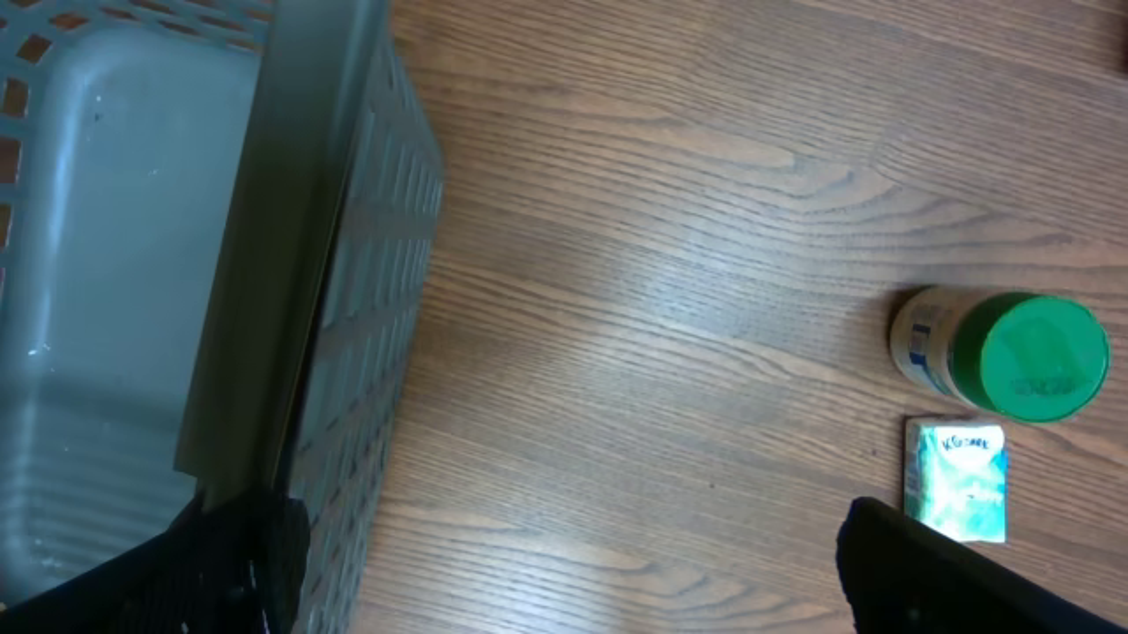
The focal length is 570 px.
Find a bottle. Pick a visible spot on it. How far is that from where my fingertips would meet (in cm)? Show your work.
Where the fingertips would meet: pixel (560, 520), depth ≈ 9.5 cm
Bottle: pixel (1005, 349), depth ≈ 28.6 cm
Forward = object depth - fingertip depth = 28.6 - 9.5 = 19.1 cm
Right of the fingertips ≈ 22.2 cm
Down from the fingertips ≈ -1.8 cm
Total distance = sqrt(forward^2 + right^2 + down^2) = sqrt(19.1^2 + 22.2^2 + (-1.8)^2) = 29.3 cm
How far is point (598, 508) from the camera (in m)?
0.39
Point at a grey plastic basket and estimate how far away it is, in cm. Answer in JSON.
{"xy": [182, 302], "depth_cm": 35.9}
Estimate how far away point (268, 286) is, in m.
0.10
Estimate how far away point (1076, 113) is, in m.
0.36
